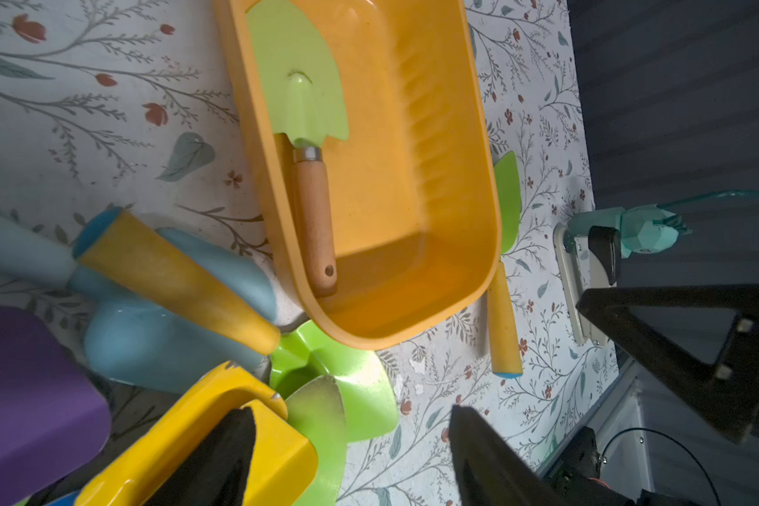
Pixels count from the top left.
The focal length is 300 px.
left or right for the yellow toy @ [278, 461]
Left.
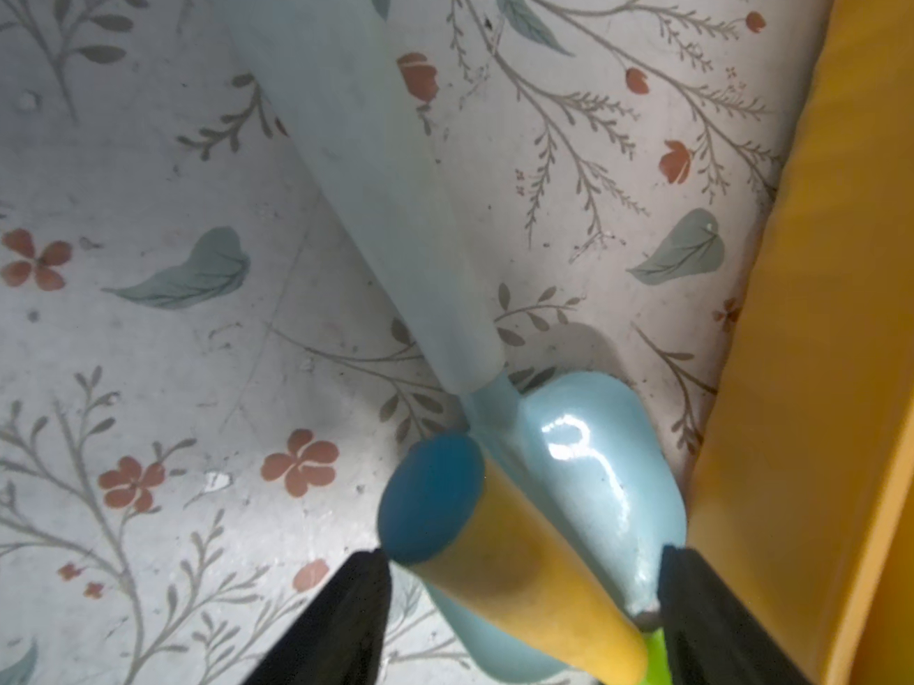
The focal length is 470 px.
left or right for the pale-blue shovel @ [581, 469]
Right.
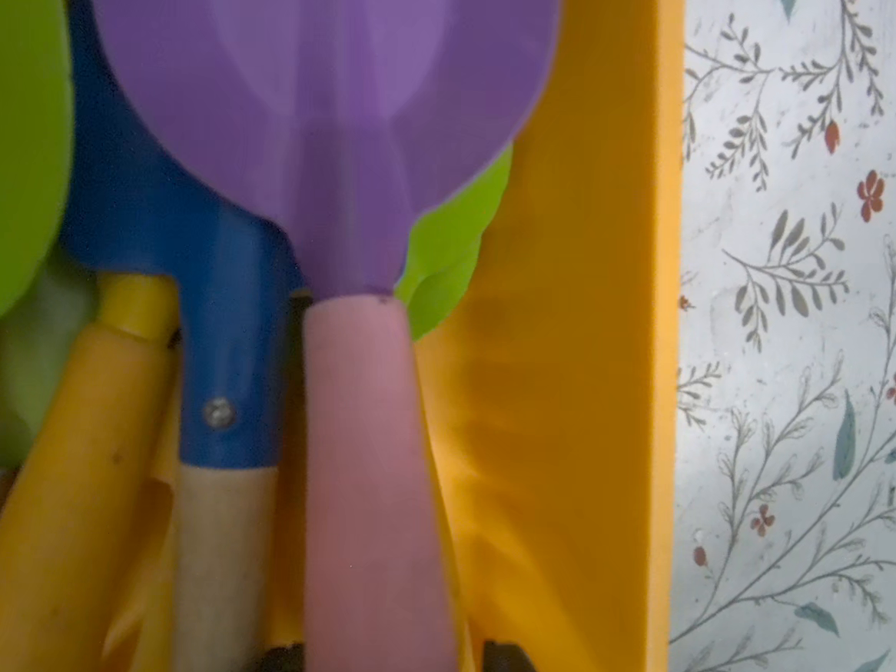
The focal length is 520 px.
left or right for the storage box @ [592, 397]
Right.
